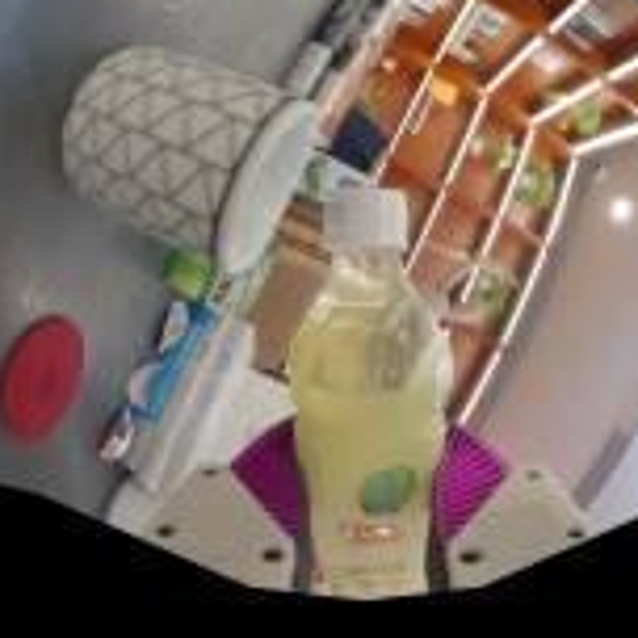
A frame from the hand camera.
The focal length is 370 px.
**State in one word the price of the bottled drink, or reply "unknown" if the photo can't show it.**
Unknown

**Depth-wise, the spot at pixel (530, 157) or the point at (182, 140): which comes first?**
point at (182, 140)

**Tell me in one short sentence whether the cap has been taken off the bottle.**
No, the cap is still on the bottle.

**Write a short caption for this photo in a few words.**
Gripper holding a bottled drink near shelves

